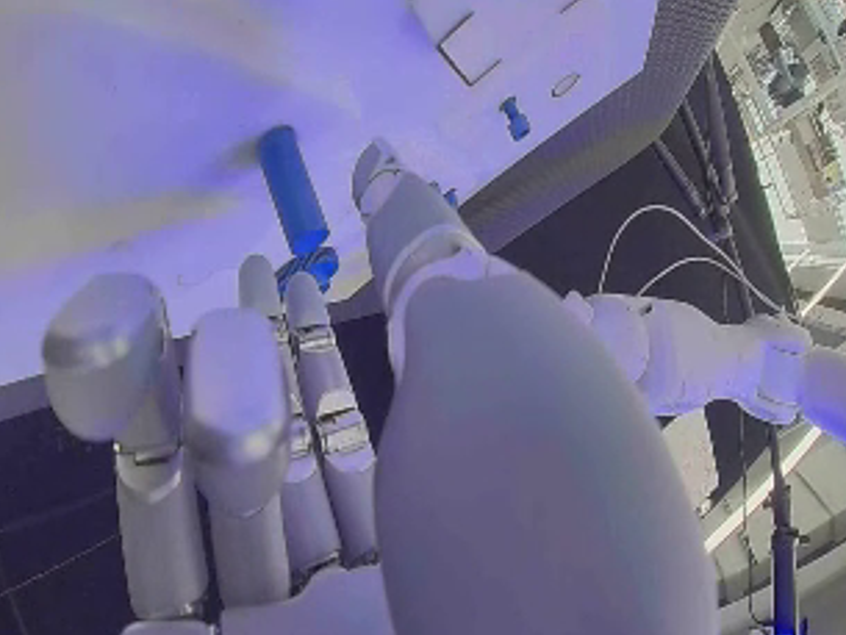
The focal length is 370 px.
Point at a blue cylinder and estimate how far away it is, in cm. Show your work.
Location: (281, 159)
Edge pixels: (271, 132), (312, 250)
Apparent size = √((312 - 271)² + (250 - 132)²) = 125 px
Real size ≈ 4.3 cm
Distance from the camera = focal length × real size / apparent size = 370 × 4.3 / 125 = 12.7 cm
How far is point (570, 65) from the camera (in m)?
0.209
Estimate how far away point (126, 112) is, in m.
0.086
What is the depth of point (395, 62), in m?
0.145
